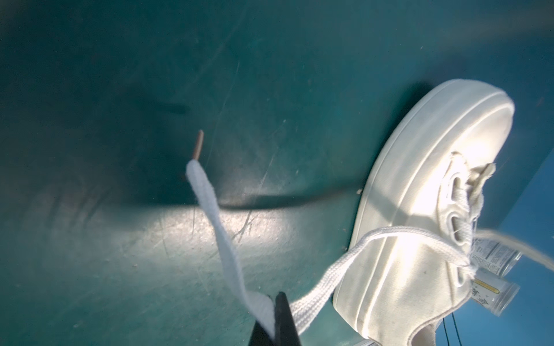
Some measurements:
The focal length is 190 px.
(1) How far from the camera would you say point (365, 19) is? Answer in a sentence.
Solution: The distance between the lens and point (365, 19) is 11.6 centimeters.
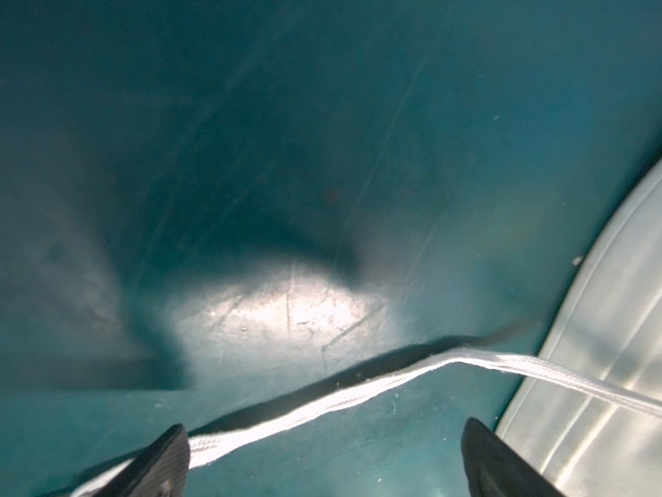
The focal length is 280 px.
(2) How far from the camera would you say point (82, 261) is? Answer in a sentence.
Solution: The distance between the lens and point (82, 261) is 7.7 centimeters.
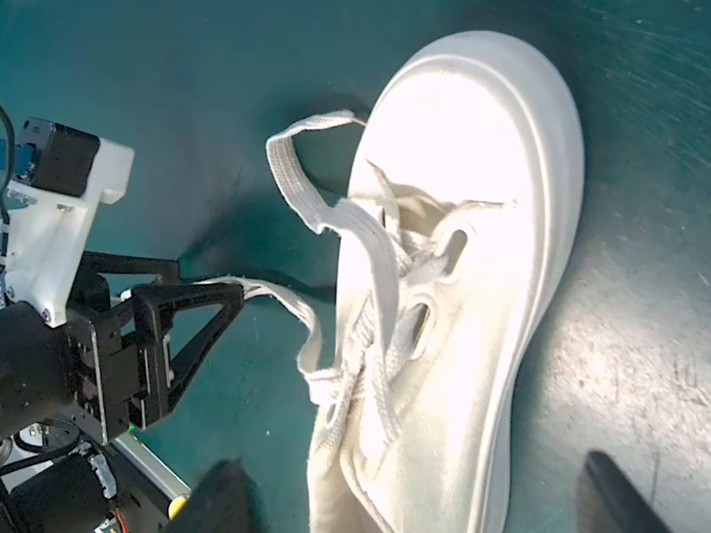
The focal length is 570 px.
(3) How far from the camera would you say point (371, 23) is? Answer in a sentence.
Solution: The distance between the lens and point (371, 23) is 26.2 centimeters.
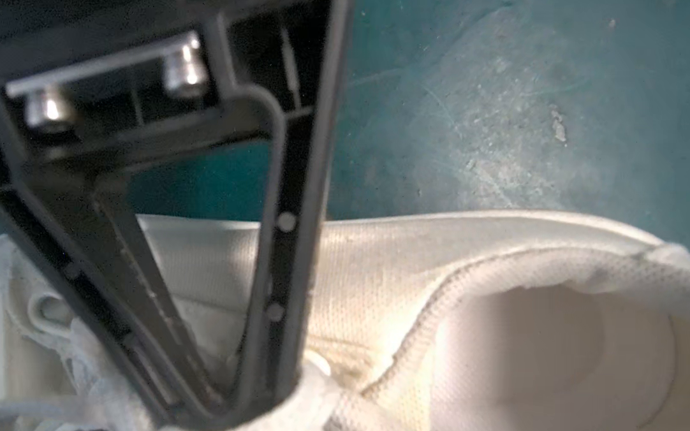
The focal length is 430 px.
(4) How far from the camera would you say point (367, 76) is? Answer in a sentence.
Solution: The distance between the lens and point (367, 76) is 17.7 centimeters.
